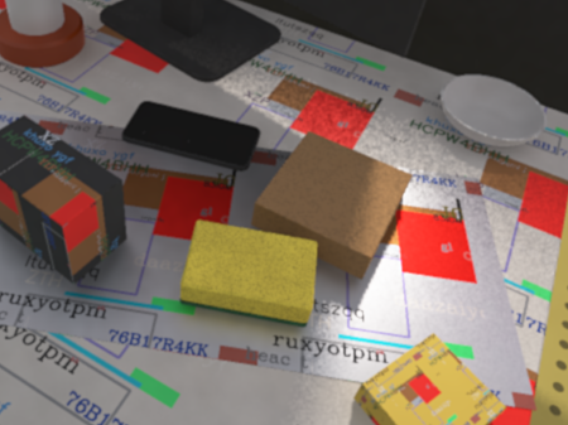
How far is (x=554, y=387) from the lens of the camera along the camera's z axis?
1315 mm

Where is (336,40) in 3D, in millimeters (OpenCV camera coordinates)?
(74, -244, 818)

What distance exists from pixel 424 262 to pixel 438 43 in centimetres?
45.0

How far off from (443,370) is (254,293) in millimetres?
159

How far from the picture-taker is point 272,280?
19.67 inches

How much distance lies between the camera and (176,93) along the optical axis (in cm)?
69.2

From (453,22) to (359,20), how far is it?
30.4cm

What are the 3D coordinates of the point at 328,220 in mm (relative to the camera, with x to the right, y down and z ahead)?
(41, 6, 550)

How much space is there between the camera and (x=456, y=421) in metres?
0.453

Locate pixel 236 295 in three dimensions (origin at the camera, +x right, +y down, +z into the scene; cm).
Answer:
(-4.0, 6.9, 48.6)

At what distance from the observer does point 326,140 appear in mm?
622

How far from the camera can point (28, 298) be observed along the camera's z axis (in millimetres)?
485

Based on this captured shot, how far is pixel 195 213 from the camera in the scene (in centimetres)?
57.4

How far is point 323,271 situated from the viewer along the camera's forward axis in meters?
0.554

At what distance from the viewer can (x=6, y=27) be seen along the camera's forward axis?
0.676m
